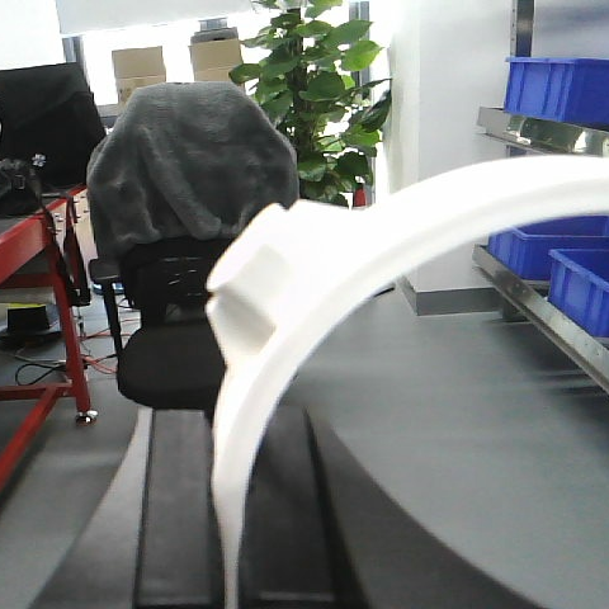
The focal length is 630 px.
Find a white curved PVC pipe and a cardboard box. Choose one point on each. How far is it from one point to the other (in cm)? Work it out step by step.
White curved PVC pipe: at (306, 263), depth ≈ 8.6 cm
Cardboard box: at (140, 69), depth ≈ 295.9 cm
Difference across the image ≈ 109.0 cm
Depth difference = 295.9 - 8.6 = 287.3 cm
Total distance = √(difference across the image² + depth difference²) = √(109.0² + 287.3²) = 307.3 cm
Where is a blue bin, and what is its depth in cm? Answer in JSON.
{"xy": [593, 279], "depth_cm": 168.7}
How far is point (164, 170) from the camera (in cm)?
187.6
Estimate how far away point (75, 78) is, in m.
2.119
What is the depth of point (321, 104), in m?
2.844
